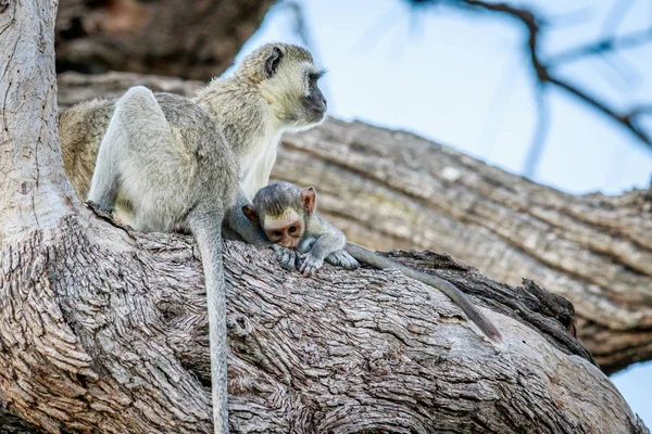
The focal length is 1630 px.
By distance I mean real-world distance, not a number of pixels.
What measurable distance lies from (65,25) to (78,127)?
7.44 meters

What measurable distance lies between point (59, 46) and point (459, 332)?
11.3 m

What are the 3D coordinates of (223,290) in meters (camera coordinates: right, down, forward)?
(-0.52, 0.37, 8.22)

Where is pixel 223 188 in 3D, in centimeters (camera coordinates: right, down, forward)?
(-65, -18, 1033)

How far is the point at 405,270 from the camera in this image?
1016 cm

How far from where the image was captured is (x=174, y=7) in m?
20.1

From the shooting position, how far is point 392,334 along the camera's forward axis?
911 centimetres

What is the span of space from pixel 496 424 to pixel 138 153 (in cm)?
269

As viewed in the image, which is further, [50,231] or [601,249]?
[601,249]

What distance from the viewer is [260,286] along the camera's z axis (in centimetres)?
888

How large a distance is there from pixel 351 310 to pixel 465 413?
0.86 m

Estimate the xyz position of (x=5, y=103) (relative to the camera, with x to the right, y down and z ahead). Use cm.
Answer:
(-159, -56, 809)

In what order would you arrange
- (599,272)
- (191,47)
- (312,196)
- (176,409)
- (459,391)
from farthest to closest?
(191,47)
(599,272)
(312,196)
(459,391)
(176,409)

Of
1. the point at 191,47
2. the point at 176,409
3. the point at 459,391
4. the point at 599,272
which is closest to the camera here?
the point at 176,409

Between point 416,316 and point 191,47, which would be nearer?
point 416,316

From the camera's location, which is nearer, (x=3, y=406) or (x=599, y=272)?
(x=3, y=406)

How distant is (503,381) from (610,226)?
7016 millimetres

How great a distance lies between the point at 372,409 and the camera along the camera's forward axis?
345 inches

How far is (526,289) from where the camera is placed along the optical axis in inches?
459

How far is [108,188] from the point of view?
9.80 meters

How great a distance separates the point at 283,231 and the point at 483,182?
6952 millimetres

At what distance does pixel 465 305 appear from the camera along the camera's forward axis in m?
9.78

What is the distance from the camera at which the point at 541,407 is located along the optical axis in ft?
30.4
